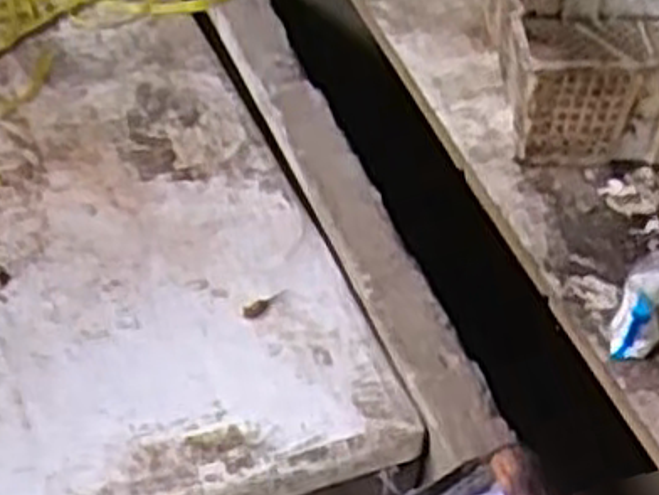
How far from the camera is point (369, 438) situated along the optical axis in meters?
1.09

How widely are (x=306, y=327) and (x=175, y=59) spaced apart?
0.46 meters

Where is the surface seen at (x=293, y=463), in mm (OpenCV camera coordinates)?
(-33, 199, 1069)

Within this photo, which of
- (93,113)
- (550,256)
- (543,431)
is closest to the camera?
(543,431)

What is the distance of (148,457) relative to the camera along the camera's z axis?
3.485ft

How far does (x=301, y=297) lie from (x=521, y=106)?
0.32 meters

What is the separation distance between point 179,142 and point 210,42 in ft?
0.61

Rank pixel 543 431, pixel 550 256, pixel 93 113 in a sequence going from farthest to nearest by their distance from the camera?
pixel 93 113 → pixel 550 256 → pixel 543 431

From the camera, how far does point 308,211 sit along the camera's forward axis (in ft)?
4.30

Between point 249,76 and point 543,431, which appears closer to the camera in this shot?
point 543,431

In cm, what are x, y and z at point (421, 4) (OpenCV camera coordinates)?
(12.3, -32.6, 157.5)

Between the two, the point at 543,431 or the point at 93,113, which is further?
the point at 93,113

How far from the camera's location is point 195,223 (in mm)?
1291

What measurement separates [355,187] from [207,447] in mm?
401

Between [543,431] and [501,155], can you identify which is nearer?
[543,431]

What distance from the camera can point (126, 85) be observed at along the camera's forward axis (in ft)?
4.78

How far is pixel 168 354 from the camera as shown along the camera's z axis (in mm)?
1144

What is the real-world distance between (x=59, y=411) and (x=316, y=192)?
0.42m

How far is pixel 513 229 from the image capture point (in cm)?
127.5

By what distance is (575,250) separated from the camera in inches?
49.05

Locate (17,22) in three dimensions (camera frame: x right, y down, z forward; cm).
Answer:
(-39.2, -28.2, 147.3)

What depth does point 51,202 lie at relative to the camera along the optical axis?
1281 millimetres

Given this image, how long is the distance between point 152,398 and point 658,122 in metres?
0.64
